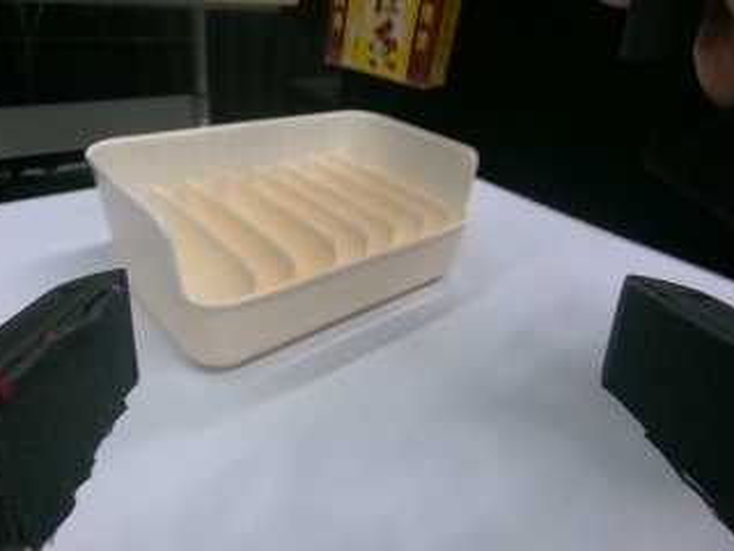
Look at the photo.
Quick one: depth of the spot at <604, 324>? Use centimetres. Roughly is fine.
36 centimetres
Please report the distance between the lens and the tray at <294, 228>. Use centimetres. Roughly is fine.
30 centimetres
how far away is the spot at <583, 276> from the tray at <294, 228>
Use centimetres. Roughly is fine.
25 centimetres
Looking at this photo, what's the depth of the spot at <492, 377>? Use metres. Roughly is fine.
0.30 metres
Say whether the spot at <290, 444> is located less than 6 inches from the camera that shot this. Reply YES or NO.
NO
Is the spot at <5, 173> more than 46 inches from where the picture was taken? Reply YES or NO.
YES
